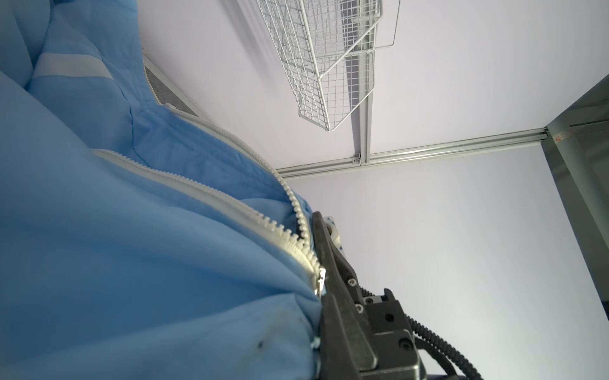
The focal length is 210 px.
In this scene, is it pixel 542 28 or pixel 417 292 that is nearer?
pixel 542 28

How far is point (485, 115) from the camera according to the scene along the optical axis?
59.3 cm

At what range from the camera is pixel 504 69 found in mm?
461

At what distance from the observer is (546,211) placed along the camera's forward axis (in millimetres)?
629

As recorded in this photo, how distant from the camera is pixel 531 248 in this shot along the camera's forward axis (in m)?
0.61

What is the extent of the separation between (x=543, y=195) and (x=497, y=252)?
217 mm

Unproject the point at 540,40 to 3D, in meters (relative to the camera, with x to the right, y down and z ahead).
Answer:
(0.442, -0.262, 0.406)

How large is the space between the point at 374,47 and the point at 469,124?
451 mm

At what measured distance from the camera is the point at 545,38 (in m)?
0.40

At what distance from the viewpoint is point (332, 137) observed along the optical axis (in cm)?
66.5

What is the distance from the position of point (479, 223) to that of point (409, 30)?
0.58 metres

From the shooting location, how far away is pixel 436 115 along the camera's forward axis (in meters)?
0.59

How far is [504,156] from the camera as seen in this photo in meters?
0.69

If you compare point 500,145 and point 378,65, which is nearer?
point 378,65

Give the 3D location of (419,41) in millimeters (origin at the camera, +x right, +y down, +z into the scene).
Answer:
(206, -253, 395)

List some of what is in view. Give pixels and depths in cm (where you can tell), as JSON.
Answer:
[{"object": "white zipper teeth", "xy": [211, 193]}, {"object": "zipper slider", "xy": [321, 280], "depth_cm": 9.7}]

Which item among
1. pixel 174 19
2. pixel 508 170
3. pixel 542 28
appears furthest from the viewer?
pixel 508 170

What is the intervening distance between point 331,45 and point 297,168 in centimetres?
47.3
